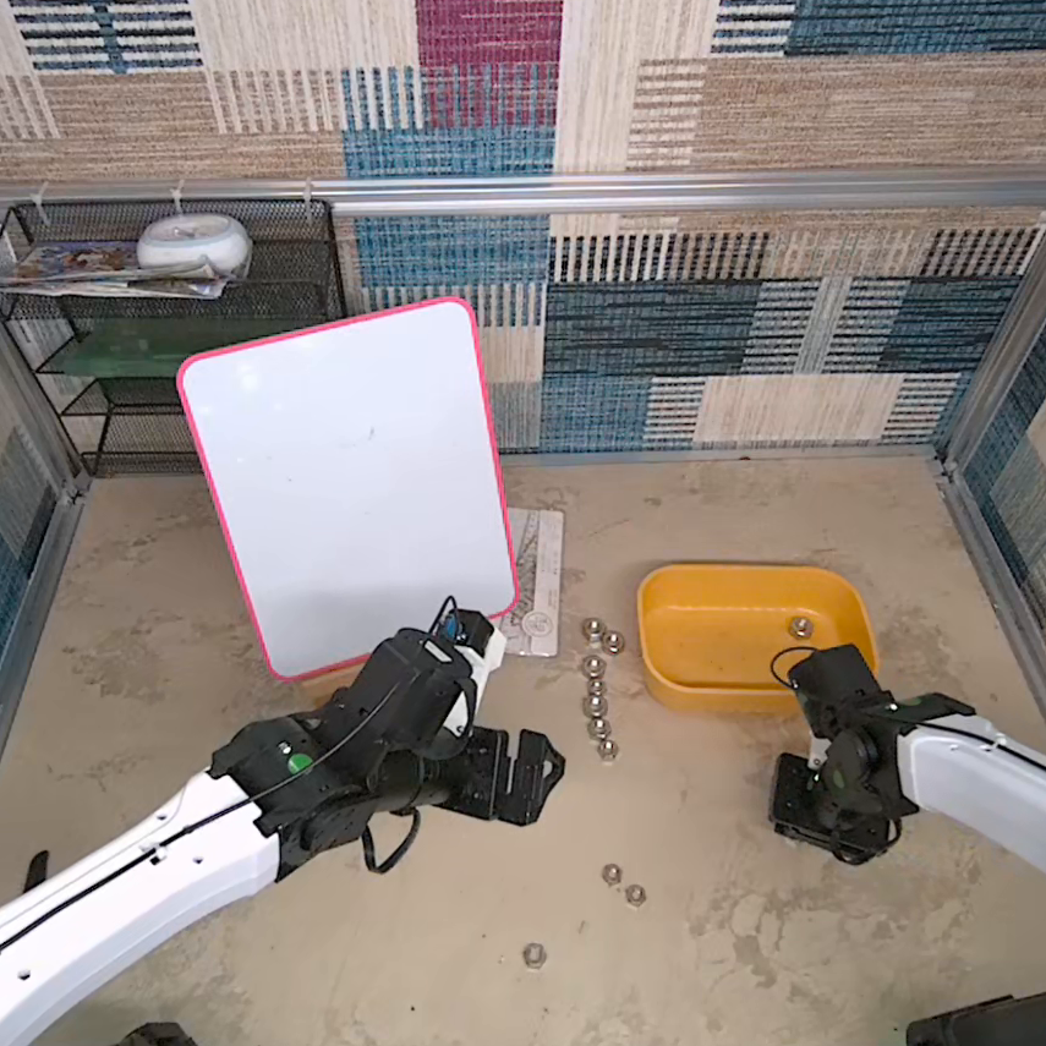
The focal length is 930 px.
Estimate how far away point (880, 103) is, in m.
0.908
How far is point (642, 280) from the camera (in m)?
1.071
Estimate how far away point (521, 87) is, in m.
0.888
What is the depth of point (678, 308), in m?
1.103
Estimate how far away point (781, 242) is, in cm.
103.8
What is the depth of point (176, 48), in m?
0.850
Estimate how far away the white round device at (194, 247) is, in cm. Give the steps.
Actual size ≈ 11.3 cm
Edges: (137, 247), (251, 247)
Apparent size = 251 - 137 = 114 px
Depth = focal length * actual size / apparent size = 930 * 11.3 / 114 = 92.2 cm
